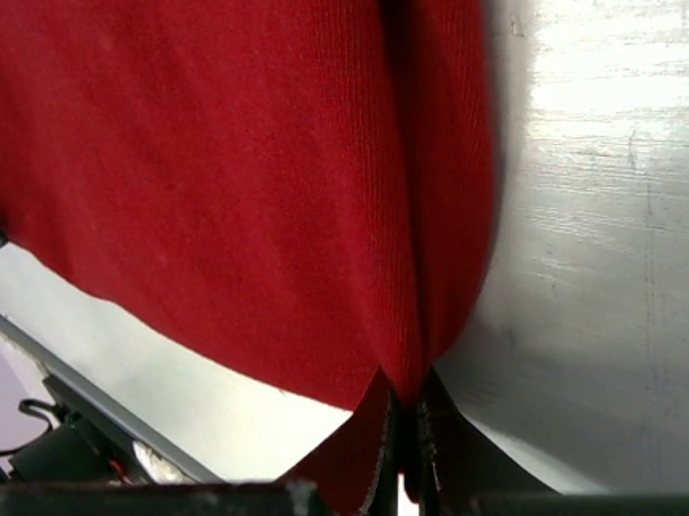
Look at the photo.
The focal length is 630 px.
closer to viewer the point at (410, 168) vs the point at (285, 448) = the point at (410, 168)
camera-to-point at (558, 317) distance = 4.0 inches
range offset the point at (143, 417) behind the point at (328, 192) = 11.9 inches
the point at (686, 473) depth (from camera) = 3.9 inches
